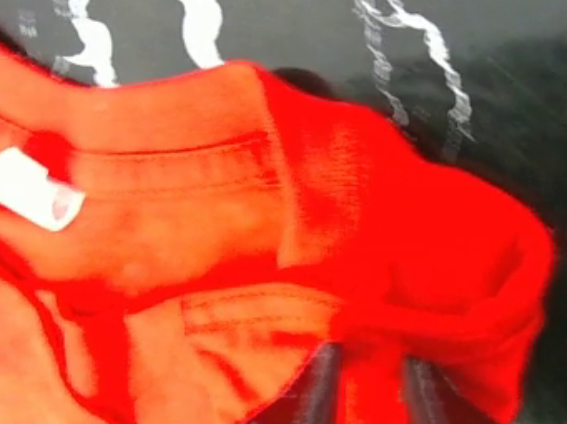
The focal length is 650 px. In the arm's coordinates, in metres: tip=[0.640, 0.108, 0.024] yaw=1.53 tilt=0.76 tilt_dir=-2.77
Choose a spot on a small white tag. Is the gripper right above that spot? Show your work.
Small white tag: at (34, 187)
Going straight down, the gripper lands at: (369, 356)
Error right in the picture ~ -0.090 m
Error up in the picture ~ 0.037 m
Picture right, in the arm's axes = (cos(yaw), sin(yaw)) = (cos(1.53), sin(1.53)) = (0.041, 0.999)
Picture up, in the arm's axes = (-sin(yaw), cos(yaw)) = (-0.999, 0.041)
Move = error right * picture right + error up * picture up = -0.090 * (0.041, 0.999) + 0.037 * (-0.999, 0.041) = (-0.041, -0.088) m
Target = tip + move = (0.640, 0.108) + (-0.041, -0.088) = (0.599, 0.020) m
Length of the move = sqrt((-0.041)**2 + (-0.088)**2) = 0.097 m
Lined up (within 0.02 m)? 0.097 >= 0.02, so no
